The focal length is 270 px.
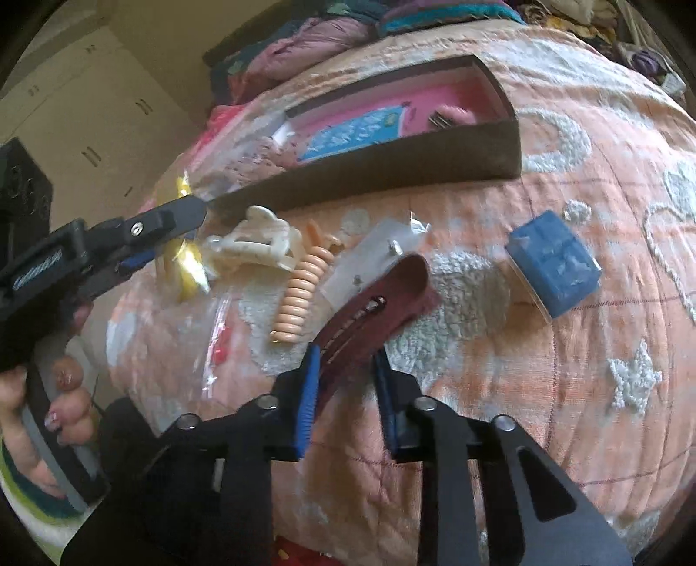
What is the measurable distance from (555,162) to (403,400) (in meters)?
0.18

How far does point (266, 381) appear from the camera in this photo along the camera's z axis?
5.98 inches

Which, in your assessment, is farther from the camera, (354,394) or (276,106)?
(276,106)

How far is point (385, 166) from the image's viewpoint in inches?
6.38

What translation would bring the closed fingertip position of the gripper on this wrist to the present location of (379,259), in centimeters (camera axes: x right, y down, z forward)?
(1.8, -5.2, 2.3)

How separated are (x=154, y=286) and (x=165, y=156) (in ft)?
8.33

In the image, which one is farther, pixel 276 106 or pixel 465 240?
pixel 276 106

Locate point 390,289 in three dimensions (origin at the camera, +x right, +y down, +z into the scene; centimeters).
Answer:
(2.1, 0.2, 12.3)

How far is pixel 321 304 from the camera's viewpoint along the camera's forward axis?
0.532ft

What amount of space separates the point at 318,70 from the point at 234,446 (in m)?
1.16

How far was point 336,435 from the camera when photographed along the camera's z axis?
0.12m

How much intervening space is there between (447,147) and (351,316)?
11.3cm

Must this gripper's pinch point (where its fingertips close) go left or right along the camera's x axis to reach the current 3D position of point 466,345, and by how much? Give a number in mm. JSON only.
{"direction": "right", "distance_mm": 54}

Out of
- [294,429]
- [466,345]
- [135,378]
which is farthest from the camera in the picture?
[135,378]

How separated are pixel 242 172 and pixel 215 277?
0.445ft

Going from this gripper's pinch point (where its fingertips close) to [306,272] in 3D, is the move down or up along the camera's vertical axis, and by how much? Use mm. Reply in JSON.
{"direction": "up", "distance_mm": 44}

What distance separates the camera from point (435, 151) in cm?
14.1

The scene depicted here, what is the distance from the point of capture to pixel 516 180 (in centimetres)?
13.3

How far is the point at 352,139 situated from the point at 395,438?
264 mm

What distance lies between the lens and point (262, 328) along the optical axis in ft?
0.57

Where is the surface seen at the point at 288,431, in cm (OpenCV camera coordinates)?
(-1.7, 4.4, 7.1)

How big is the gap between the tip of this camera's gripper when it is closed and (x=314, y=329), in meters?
0.03

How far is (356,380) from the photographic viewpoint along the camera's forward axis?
5.02 inches

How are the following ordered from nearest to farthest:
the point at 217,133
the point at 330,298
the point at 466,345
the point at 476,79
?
the point at 466,345, the point at 330,298, the point at 476,79, the point at 217,133

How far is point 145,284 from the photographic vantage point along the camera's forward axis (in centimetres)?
34.7

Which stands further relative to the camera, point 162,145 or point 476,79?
point 162,145

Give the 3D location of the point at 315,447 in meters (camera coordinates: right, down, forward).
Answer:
(-0.016, 0.083, 0.118)
